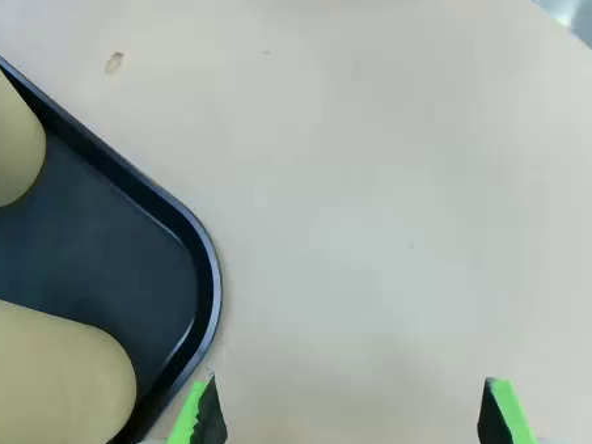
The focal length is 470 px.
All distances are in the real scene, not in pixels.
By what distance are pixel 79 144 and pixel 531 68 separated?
29.8 centimetres

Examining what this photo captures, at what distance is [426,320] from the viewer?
0.818 ft

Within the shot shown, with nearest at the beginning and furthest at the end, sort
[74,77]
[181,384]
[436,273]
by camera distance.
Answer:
[181,384] < [436,273] < [74,77]

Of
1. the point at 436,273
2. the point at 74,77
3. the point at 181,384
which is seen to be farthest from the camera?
the point at 74,77

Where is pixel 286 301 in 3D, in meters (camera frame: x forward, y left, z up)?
(0.249, 0.005, -0.042)

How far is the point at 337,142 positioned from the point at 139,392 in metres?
0.177

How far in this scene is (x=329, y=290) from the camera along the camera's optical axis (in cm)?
25.1

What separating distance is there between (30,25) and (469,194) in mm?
323

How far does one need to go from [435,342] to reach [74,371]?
18.3 centimetres

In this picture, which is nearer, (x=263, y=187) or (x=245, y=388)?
(x=245, y=388)

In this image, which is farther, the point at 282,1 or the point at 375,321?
the point at 282,1

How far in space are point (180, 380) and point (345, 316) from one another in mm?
94

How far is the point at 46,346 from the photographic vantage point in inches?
5.55

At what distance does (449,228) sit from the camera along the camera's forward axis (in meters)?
0.262

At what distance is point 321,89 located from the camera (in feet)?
0.917

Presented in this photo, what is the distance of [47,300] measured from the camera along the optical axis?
0.243m

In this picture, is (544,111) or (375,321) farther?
(544,111)

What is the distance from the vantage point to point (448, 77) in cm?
28.6

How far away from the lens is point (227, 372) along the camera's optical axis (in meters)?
0.239

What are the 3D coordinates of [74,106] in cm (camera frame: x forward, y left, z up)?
(27.3, 14.1, 7.4)

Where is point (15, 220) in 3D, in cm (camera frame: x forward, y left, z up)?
(25.3, 17.0, 0.4)

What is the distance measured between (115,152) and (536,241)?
0.827 ft

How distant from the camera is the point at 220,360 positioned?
24.1 centimetres
